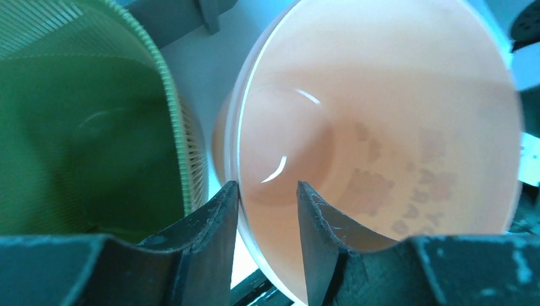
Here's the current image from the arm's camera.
(1) how much deeper in the frame is pixel (477, 95) than pixel (209, 253)
I need it in millimetres. Roughly is fine. Tell me briefly.
Solution: 148 mm more distance.
(2) how much deeper in the frame is the bucket at pixel (381, 127) than pixel (466, 37)
I need it in millimetres. Roughly is fine. Tell me briefly.
Solution: 73 mm more distance.
(3) how much deeper in the frame is pixel (68, 115) than pixel (337, 201)
I need it in millimetres. Roughly is fine. Tell me briefly.
Solution: 99 mm more distance.
(4) how much deeper in the frame is pixel (157, 106) than pixel (333, 273)
I need it in millimetres. Roughly is fine. Tell me briefly.
Solution: 368 mm more distance.
(5) Estimate, in the real 3D scene, the distance from the bucket at pixel (381, 127) to pixel (466, 37). I need it in millimetres. Roughly is fine. Tell me briefly.
Solution: Somewhere around 100 mm.
